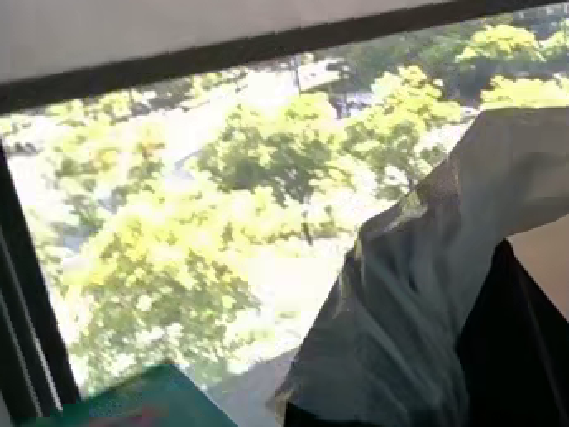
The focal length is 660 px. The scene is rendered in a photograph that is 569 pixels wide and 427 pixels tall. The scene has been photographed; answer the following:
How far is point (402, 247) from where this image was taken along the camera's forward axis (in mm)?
72

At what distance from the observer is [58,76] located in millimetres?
621

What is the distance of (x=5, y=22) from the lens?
0.580 m

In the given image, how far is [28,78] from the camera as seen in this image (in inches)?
23.84

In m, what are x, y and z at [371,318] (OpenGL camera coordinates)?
(0.009, -0.011, -0.068)

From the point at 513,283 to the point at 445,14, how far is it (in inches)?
30.99

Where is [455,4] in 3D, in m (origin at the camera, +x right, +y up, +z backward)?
(0.215, 0.264, -0.787)

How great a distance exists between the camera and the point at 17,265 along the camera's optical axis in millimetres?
618

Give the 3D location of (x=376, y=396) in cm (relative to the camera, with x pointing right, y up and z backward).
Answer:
(0.9, -1.8, -6.3)

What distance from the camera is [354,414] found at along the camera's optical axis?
0.062m

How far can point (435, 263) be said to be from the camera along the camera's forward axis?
2.81 inches

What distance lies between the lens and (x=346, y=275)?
72mm

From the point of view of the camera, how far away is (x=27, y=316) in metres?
0.625
